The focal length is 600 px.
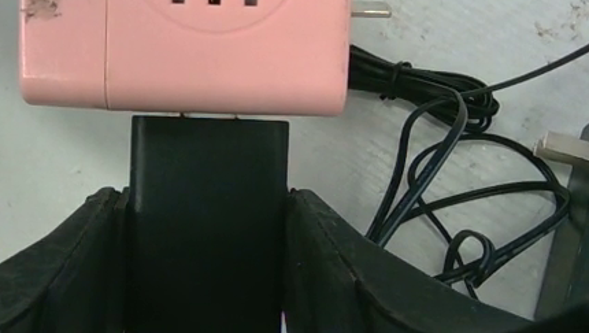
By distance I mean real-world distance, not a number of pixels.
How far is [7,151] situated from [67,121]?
0.111 feet

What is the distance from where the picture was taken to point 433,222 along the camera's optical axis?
235 mm

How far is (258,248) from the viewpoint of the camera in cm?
13.3

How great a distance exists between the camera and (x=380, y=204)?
9.45 inches

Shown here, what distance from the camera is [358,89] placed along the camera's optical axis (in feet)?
0.797

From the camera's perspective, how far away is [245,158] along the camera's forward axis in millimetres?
132

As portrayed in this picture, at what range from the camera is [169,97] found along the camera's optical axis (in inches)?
4.13

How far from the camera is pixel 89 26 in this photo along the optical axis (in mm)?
100

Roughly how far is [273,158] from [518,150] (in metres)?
0.132

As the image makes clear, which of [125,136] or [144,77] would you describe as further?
[125,136]

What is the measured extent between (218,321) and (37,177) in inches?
6.54

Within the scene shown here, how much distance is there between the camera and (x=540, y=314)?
8.61 inches

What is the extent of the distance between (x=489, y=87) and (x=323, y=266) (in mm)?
159

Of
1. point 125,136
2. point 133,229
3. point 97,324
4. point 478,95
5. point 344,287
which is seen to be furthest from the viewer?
point 125,136

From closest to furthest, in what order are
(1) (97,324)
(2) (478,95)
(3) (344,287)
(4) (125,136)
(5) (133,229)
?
(3) (344,287)
(1) (97,324)
(5) (133,229)
(2) (478,95)
(4) (125,136)

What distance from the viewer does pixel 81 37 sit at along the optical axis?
0.328 ft

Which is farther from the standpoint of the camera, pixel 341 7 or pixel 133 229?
pixel 133 229

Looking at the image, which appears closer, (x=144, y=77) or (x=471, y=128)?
(x=144, y=77)

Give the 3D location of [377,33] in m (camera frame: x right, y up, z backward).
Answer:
(0.033, 0.054, -0.246)

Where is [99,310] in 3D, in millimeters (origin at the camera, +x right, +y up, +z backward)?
(-36, -27, -109)

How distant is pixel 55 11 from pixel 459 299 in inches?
3.10

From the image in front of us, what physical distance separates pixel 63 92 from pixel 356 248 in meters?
0.058

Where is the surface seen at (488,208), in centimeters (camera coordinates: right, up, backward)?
(7.1, -1.5, -23.4)
